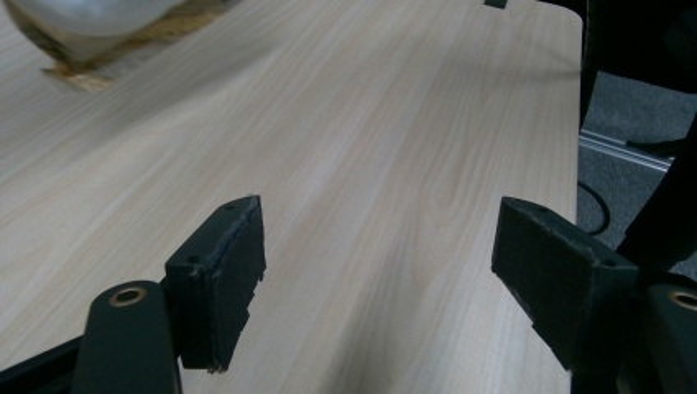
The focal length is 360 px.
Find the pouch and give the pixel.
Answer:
(99,32)

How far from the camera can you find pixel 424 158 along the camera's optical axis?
0.22 meters

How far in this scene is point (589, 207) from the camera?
1.02 m

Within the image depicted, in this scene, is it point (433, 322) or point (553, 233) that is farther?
point (433, 322)

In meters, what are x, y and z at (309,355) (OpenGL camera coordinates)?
(-0.016, -0.066, -0.148)

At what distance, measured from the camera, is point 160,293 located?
0.215ft

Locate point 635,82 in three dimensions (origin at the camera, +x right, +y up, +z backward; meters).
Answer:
(1.129, 0.452, -1.394)

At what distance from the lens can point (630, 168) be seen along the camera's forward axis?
111.5 cm

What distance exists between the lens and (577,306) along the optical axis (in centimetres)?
7.0

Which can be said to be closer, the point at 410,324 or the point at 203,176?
the point at 410,324

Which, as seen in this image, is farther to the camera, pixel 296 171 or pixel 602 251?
pixel 296 171

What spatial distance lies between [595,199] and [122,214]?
1.20 metres

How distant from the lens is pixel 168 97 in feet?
0.79

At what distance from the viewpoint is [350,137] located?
22.8 centimetres

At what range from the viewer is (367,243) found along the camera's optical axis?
0.593 feet

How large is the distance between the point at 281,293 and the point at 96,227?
3.99 inches

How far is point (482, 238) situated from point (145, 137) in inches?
8.07

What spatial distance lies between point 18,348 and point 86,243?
1.91 inches
